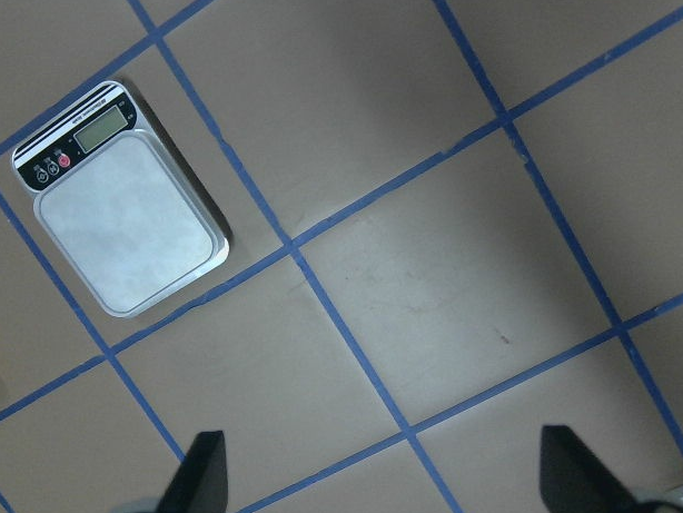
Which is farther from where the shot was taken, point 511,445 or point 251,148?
point 511,445

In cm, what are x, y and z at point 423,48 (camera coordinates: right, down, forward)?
(7.4, -18.9, 46.6)

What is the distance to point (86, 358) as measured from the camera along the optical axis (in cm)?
56.3

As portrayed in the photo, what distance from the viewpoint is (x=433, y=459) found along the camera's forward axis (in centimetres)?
55.2

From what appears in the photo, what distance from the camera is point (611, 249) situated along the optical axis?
49.3cm

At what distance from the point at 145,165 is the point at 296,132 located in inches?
5.74

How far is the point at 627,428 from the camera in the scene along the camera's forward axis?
0.528 m

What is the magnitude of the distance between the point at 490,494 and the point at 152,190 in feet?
1.541

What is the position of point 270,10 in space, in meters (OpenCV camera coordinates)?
(-0.065, -0.225, 0.469)

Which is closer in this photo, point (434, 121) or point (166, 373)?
point (434, 121)

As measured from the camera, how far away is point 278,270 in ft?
1.710

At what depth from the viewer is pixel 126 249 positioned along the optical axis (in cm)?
50.6

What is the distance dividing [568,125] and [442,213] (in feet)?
0.455

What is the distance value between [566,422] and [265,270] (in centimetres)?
34.6

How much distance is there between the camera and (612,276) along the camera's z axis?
49.8 cm

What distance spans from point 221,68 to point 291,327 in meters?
0.264

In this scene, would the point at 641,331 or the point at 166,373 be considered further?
the point at 166,373

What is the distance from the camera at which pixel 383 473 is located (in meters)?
0.564

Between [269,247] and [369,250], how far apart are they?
0.329 feet

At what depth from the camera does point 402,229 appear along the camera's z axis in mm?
504

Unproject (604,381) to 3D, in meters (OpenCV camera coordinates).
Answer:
(0.265, 0.126, 0.519)
